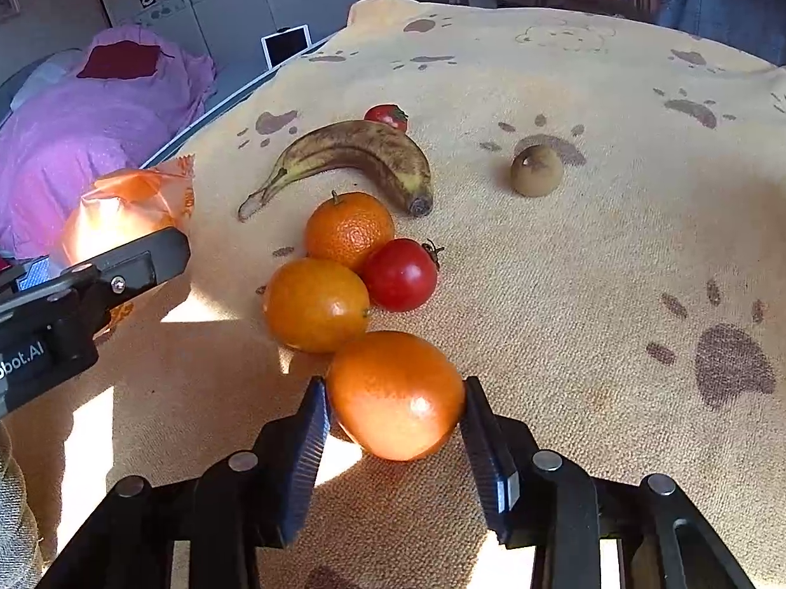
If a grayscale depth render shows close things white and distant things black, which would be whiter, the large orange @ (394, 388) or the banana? the large orange
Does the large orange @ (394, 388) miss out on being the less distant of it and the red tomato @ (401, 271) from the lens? no
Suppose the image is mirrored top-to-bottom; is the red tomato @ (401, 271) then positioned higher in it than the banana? yes
